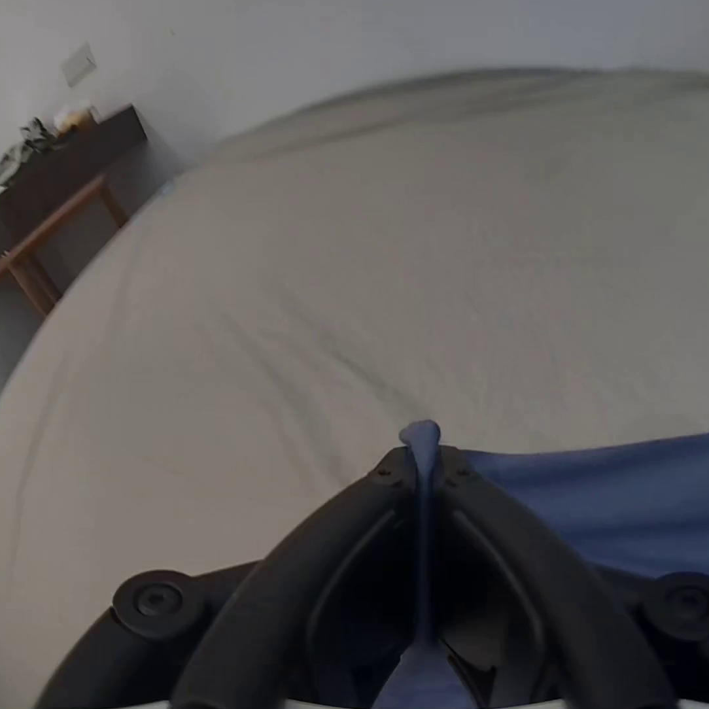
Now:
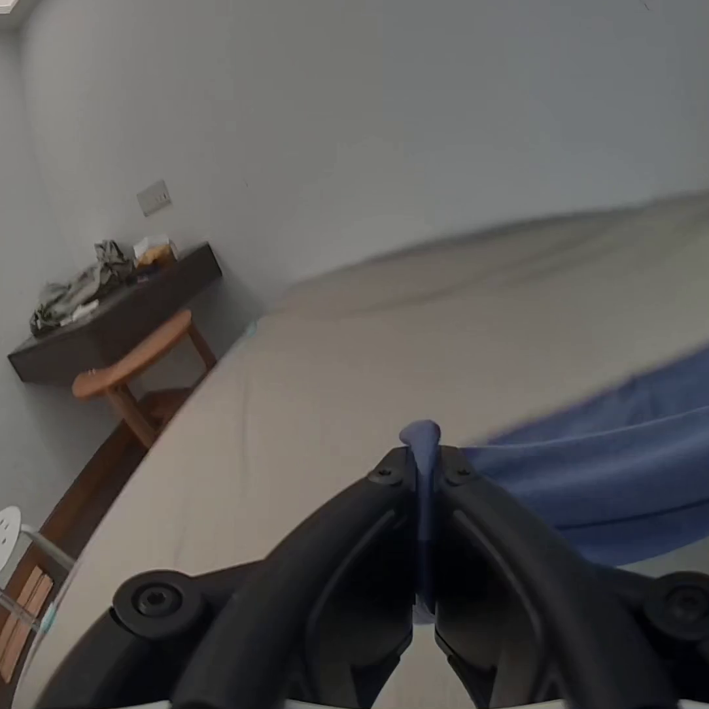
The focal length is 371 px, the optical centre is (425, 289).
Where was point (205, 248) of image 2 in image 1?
[129, 110]
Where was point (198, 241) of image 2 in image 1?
[121, 104]
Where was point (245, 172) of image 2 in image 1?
[172, 23]
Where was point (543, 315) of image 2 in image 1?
[489, 141]
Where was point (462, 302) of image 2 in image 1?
[394, 132]
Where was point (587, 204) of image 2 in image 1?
[552, 62]
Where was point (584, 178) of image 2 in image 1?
[551, 33]
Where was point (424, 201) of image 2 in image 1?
[366, 44]
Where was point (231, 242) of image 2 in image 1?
[156, 102]
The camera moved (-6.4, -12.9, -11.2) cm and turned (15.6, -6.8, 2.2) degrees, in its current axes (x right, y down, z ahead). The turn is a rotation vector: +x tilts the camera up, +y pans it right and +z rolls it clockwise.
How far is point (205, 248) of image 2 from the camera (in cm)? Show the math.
Match in image 1: (129, 110)
Lens distortion: too large to triangulate
Depth by eye ≈ 121.5 cm
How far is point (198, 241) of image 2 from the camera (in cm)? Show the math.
Match in image 1: (121, 104)
Lens distortion: too large to triangulate
Depth by eye ≈ 123.5 cm
